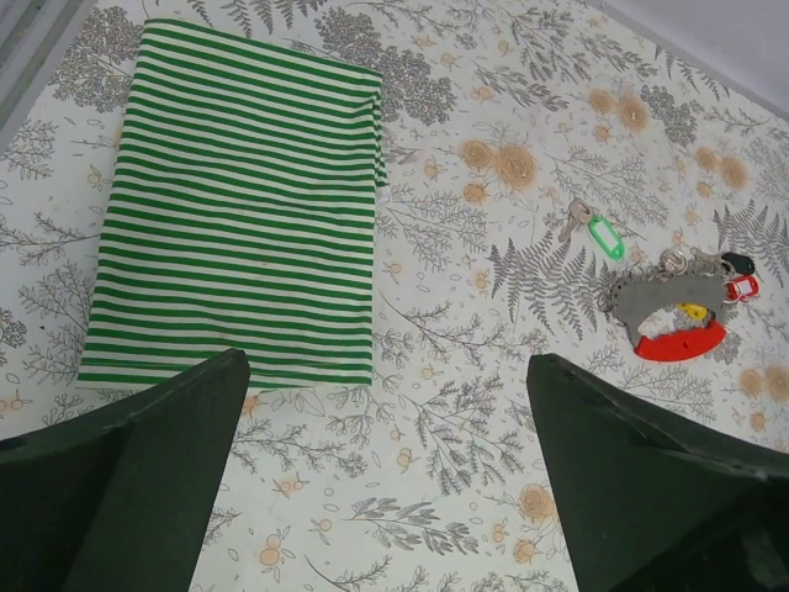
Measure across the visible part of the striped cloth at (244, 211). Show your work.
Actual size: about 18.7 cm
Endpoints: (110, 202), (373, 221)
Apparent size = sqrt((373 - 110)^2 + (221 - 202)^2) = 264 px
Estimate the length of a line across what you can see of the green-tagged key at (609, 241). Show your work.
Actual size: about 5.0 cm
Endpoints: (592, 217), (621, 258)
Apparent size = sqrt((621 - 592)^2 + (258 - 217)^2) = 50 px
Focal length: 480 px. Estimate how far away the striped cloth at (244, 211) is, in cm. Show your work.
Depth = focal length * actual size / apparent size = 480 * 18.7 / 264 = 34.0 cm
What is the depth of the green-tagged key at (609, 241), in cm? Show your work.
Depth = focal length * actual size / apparent size = 480 * 5.0 / 50 = 48.0 cm
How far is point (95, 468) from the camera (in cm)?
7.5
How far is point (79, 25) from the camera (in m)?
0.359
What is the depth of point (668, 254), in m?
0.491
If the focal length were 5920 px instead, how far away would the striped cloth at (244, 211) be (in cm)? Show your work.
Depth = focal length * actual size / apparent size = 5920 * 18.7 / 264 = 419.3 cm
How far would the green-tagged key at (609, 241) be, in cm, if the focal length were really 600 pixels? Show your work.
Depth = focal length * actual size / apparent size = 600 * 5.0 / 50 = 60.0 cm
